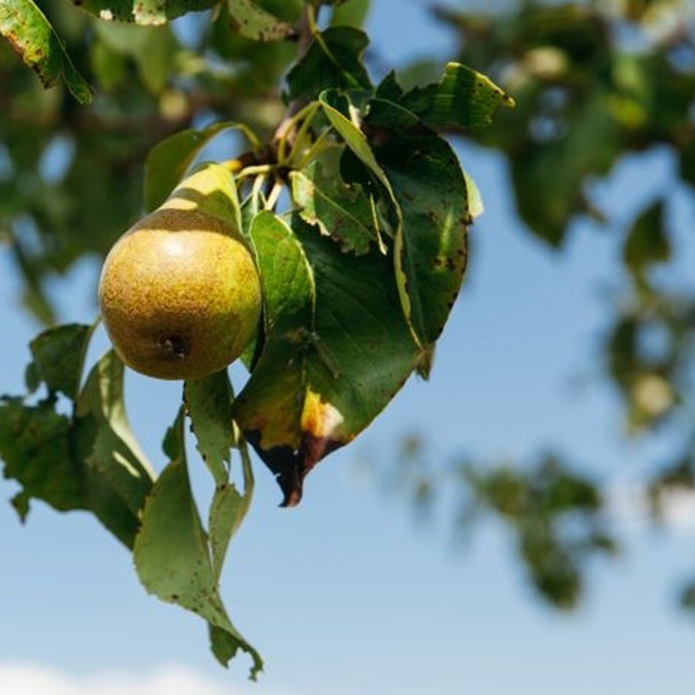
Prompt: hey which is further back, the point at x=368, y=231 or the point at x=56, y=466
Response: I think the point at x=56, y=466.

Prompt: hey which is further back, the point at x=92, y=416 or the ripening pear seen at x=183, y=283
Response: I think the point at x=92, y=416.

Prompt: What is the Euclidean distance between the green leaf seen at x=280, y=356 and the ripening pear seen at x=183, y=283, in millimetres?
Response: They're about 56 millimeters apart.

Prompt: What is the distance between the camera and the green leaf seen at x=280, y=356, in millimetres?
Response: Depth: 776 millimeters.

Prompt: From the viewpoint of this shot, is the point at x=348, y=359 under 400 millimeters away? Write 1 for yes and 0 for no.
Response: 0

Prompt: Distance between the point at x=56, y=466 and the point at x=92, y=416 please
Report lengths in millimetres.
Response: approx 26 millimeters

